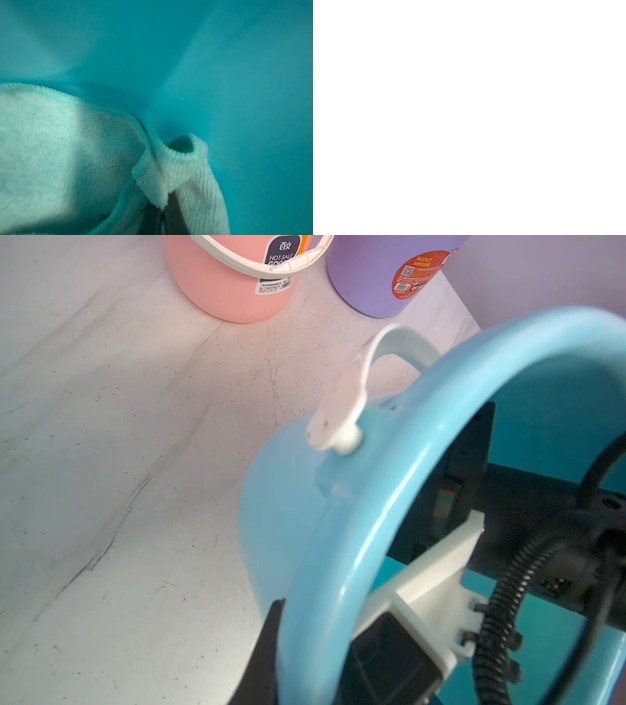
- depth of the cloth @ (57,152): 3 inches
- the spot at (18,213) depth: 3 inches
- 3D distance between the spot at (66,153) and the spot at (146,198): 2 inches
- camera-to-spot at (40,104) distance: 3 inches
- the spot at (172,198) depth from viewpoint: 3 inches
- distance camera to the spot at (66,153): 4 inches
- the spot at (33,140) depth (from camera): 3 inches
- depth to the spot at (146,198): 3 inches
